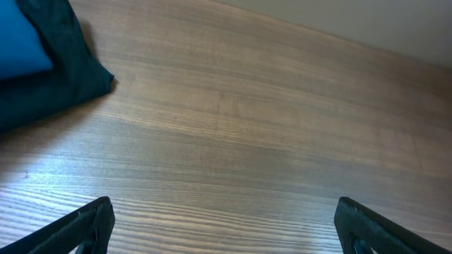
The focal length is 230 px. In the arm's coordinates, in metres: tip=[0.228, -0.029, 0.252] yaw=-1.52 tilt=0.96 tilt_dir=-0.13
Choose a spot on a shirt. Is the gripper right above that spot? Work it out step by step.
Shirt: at (20, 35)
Going straight down, the gripper lands at: (177, 235)
Error right in the image ≈ -0.219 m
Error up in the image ≈ 0.209 m
Image right, in the arm's axes = (cos(yaw), sin(yaw)) = (cos(-1.52), sin(-1.52)) = (0.051, -0.999)
Image up, in the arm's axes = (-sin(yaw), cos(yaw)) = (0.999, 0.051)
Move = error right × image right + error up × image up = -0.219 × (0.051, -0.999) + 0.209 × (0.999, 0.051) = (0.198, 0.229) m
New position = tip + move = (0.228, -0.029) + (0.198, 0.229) = (0.426, 0.200) m
Distance to move = √(0.198² + 0.229²) = 0.303 m
Lined up (within 0.02 m)? 0.303 ≥ 0.02, so no
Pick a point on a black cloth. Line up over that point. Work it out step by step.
Black cloth: at (78, 74)
Going straight down, the gripper lands at: (177, 235)
Error right in the image ≈ -0.175 m
Error up in the image ≈ 0.213 m
Image right, in the arm's axes = (cos(yaw), sin(yaw)) = (cos(-1.52), sin(-1.52)) = (0.051, -0.999)
Image up, in the arm's axes = (-sin(yaw), cos(yaw)) = (0.999, 0.051)
Move = error right × image right + error up × image up = -0.175 × (0.051, -0.999) + 0.213 × (0.999, 0.051) = (0.204, 0.186) m
New position = tip + move = (0.228, -0.029) + (0.204, 0.186) = (0.432, 0.157) m
Distance to move = √(0.204² + 0.186²) = 0.276 m
Lined up before the move (within 0.02 m)? 0.276 ≥ 0.02, so no
